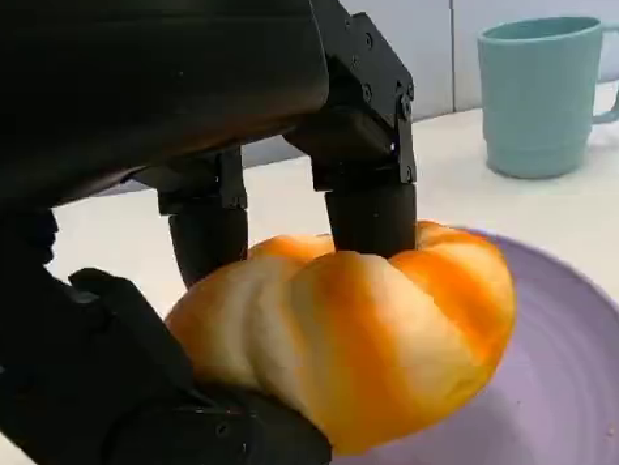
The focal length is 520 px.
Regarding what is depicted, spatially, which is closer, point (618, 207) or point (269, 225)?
point (618, 207)

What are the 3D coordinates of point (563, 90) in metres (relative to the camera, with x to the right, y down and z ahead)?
(0.167, -0.094, 0.330)

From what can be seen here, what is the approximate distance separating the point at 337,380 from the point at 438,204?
0.267 metres

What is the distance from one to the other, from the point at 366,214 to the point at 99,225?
13.42 inches

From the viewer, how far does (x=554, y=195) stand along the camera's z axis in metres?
0.348

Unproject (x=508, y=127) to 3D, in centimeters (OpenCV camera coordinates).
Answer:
(14.2, -7.5, 36.1)

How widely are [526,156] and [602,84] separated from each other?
0.252m

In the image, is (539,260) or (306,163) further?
(306,163)

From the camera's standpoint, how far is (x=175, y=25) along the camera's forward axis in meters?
0.065

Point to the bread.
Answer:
(349,332)

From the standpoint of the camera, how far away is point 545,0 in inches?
18.79

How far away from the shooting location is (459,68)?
504 millimetres

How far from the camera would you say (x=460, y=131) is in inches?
18.92

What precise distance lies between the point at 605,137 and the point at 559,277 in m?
0.254

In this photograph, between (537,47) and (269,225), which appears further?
(269,225)

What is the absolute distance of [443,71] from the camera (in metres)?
0.503

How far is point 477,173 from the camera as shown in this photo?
0.399 meters

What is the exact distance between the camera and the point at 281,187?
438 millimetres
